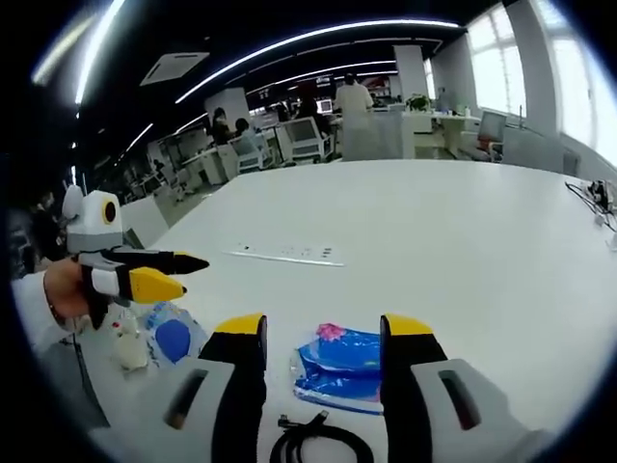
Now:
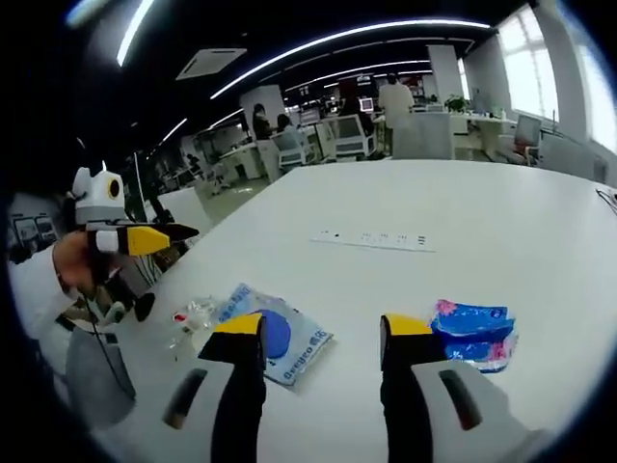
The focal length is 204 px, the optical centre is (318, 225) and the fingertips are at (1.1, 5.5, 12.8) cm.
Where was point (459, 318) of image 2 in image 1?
[343, 347]
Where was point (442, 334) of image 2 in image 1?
[311, 364]
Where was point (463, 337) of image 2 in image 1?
[335, 371]
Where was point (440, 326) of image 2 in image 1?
[315, 356]
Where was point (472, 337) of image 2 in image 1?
[344, 373]
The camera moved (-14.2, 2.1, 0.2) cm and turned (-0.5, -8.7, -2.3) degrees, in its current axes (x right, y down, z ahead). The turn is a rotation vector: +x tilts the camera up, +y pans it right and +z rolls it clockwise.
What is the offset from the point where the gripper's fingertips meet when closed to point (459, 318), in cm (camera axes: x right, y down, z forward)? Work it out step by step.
Same point in image 1: (343, 347)
Lens distortion: too large to triangulate
Depth by eye ≈ 21.7 cm
Right of the camera ≈ 20.0 cm
Down from the camera ≈ 13.3 cm
Offset = (right, down, depth) - fingertips = (20.0, 13.3, 21.7) - (1.1, 5.5, 12.8) = (18.9, 7.8, 8.9) cm
Between the fingers? no
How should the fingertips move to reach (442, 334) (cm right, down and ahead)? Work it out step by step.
Same point in image 1: (311, 364)
Lens distortion: too large to triangulate
Depth by eye ≈ 19.8 cm
Right of the camera ≈ 15.7 cm
Down from the camera ≈ 13.9 cm
Offset = (right, down, depth) - fingertips = (15.7, 13.9, 19.8) - (1.1, 5.5, 12.8) = (14.6, 8.4, 7.0) cm
Between the fingers? no
